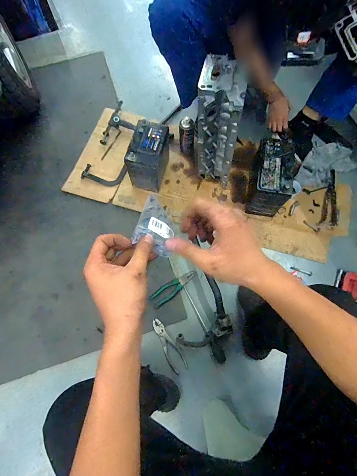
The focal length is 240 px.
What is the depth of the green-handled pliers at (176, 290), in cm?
91.7
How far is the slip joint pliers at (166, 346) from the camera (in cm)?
87.1
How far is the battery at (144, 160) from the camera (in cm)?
99.7
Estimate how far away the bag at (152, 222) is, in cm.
36.4
